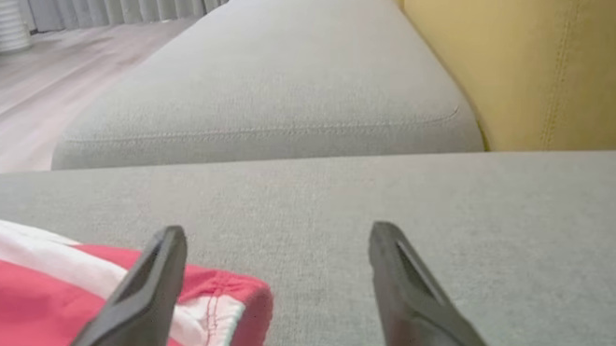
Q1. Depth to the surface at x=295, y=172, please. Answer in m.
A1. Roughly 0.348 meters from the viewpoint.

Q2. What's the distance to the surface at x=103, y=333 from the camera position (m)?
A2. Maybe 0.072 meters.

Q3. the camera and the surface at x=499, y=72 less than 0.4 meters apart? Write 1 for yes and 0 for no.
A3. 0

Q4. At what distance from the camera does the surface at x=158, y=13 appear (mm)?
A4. Approximately 3665 millimeters.

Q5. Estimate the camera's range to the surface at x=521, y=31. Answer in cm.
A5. The surface at x=521, y=31 sits about 48.9 centimeters away.

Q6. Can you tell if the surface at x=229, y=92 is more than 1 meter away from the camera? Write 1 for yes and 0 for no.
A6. 0

